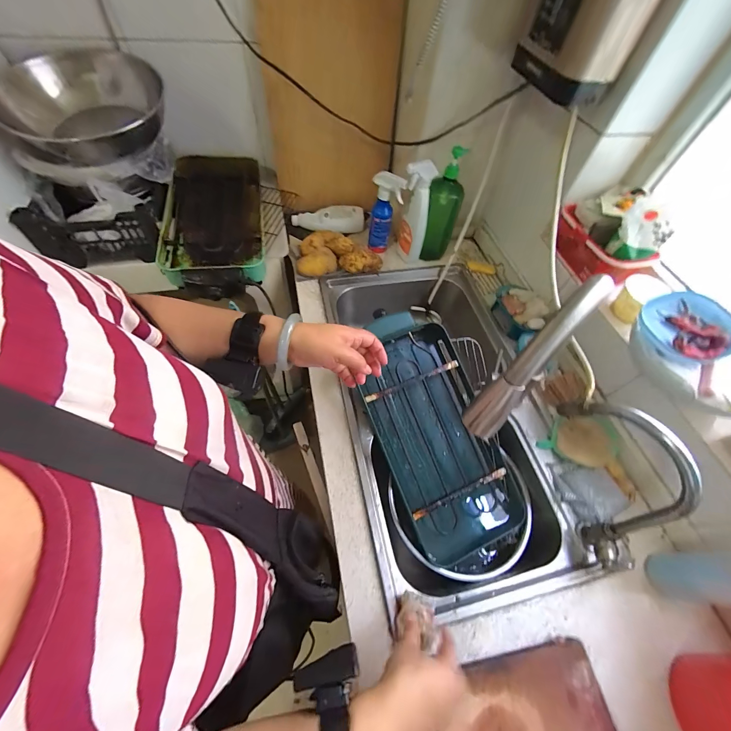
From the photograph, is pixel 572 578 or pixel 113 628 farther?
pixel 572 578

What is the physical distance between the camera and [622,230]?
0.61m

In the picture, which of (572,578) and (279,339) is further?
(572,578)

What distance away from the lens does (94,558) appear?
0.608 feet

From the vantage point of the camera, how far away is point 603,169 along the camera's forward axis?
0.68m

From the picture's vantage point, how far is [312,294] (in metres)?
0.83

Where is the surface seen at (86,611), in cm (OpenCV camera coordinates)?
(-15.5, 13.7, 17.5)

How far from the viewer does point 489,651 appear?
464mm

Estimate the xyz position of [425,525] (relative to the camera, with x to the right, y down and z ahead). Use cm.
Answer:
(11.9, 31.7, 62.2)

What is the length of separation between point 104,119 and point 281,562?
0.98 m

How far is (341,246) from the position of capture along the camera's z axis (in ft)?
2.83

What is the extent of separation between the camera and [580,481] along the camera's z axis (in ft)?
1.96

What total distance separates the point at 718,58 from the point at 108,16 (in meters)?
1.18

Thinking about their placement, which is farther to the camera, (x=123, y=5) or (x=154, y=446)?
(x=123, y=5)

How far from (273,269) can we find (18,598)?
30.44 inches

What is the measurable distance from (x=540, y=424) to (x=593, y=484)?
0.14 m

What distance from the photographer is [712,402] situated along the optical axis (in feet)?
1.61

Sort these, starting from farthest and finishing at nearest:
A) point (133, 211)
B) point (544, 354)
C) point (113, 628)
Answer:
1. point (133, 211)
2. point (544, 354)
3. point (113, 628)

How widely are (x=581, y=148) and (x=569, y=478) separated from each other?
66.9cm

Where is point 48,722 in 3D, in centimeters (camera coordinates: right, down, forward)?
(-15.1, 16.9, 14.9)

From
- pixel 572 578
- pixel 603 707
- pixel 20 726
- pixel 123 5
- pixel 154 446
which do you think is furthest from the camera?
pixel 123 5

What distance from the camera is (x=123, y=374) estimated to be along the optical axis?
0.25m

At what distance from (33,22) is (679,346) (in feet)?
4.57
